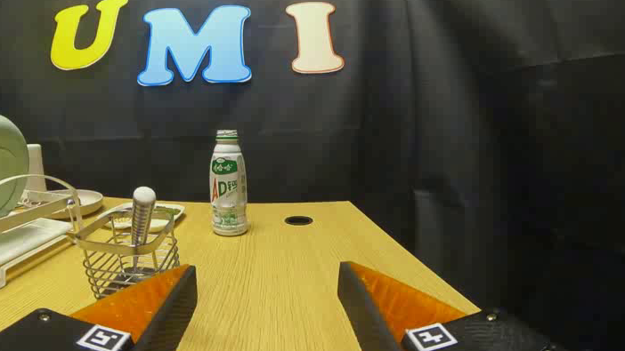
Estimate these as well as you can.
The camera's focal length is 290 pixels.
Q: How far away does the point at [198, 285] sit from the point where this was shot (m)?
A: 0.301 m.
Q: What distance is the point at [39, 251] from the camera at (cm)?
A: I'd estimate 26.2 cm.
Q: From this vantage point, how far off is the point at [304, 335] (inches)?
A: Depth: 8.6 in.
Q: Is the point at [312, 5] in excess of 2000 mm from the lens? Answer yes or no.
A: no
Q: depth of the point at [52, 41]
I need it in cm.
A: Maybe 62.9 cm.
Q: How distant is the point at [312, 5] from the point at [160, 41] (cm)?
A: 53.3 cm or so.
